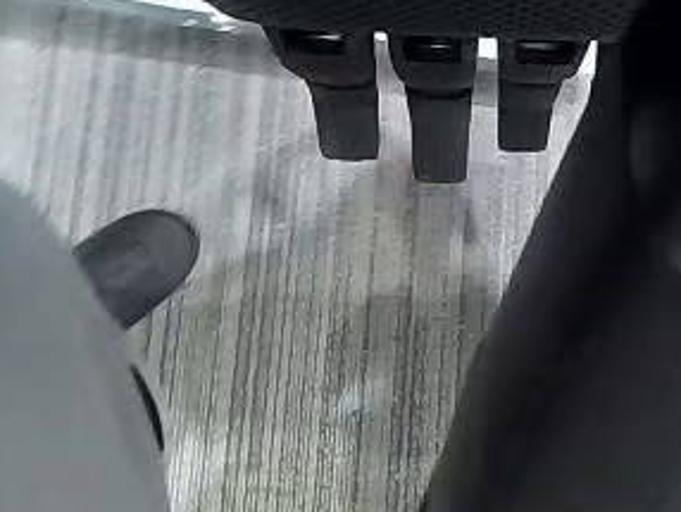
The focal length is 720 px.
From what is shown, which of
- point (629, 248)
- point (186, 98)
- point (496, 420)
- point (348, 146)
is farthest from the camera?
point (186, 98)

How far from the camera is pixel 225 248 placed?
2.142ft

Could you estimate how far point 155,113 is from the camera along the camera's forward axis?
64.9 centimetres

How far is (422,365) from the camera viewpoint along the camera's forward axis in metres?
0.66

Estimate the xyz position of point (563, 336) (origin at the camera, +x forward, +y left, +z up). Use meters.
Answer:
(0.079, -0.025, -0.009)

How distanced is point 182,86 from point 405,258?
0.24m

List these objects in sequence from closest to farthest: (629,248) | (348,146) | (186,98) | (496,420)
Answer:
(629,248)
(496,420)
(348,146)
(186,98)

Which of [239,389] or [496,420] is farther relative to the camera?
[239,389]

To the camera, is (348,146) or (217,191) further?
(217,191)

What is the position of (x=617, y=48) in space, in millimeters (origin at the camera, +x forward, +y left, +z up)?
(69, -28, 21)

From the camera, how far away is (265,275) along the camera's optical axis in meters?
0.66

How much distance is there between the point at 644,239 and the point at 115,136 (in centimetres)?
62.4

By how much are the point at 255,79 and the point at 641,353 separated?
61.6 cm

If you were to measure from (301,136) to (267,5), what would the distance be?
58.3cm

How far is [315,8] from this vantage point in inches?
3.09

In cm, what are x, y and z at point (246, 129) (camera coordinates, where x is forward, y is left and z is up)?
(65.5, 7.9, 11.1)

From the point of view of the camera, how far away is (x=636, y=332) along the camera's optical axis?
70 mm

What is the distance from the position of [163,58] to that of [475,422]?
60.3cm

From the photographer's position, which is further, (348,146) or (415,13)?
(348,146)

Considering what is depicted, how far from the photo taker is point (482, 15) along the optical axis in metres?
0.08

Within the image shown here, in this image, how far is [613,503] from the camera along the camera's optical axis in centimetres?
8.2

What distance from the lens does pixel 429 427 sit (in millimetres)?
661

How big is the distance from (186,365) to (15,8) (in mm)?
319
